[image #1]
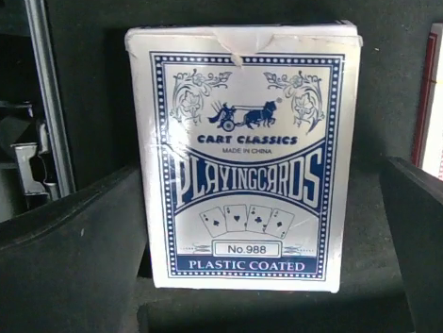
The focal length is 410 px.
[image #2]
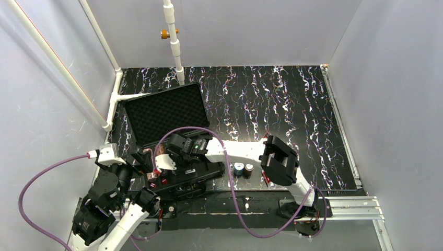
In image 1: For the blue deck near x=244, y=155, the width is 0.062 meters.
